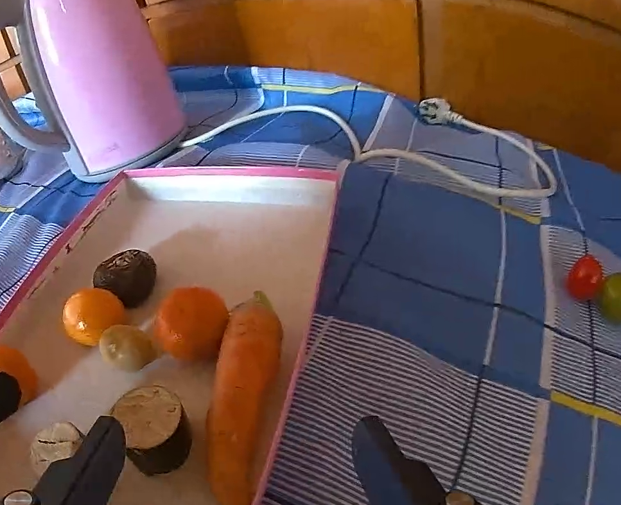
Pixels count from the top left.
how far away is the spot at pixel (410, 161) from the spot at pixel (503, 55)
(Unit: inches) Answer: 8 in.
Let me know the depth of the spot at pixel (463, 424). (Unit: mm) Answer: 173 mm.
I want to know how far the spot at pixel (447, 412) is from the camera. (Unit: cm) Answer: 18 cm.
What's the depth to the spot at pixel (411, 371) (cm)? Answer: 20 cm.
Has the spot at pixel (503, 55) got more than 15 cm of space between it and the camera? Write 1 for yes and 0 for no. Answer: 1
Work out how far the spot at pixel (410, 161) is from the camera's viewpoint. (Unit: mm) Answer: 315 mm.
